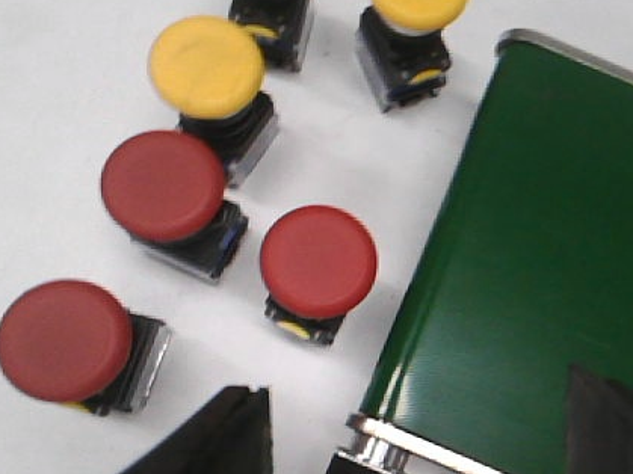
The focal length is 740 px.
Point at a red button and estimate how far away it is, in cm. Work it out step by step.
Pixel: (62, 344)
Edge pixels: (21, 298), (107, 384)
Span in pixels = √((107 − 21)² + (384 − 298)²) = 122 px
Actual span ≈ 3.7 cm
Distance from the camera = focal length × actual span ÷ span in pixels = 740 × 3.7 ÷ 122 = 22.4 cm
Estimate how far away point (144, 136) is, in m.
0.242
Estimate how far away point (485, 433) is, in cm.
23.8
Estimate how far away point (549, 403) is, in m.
0.244
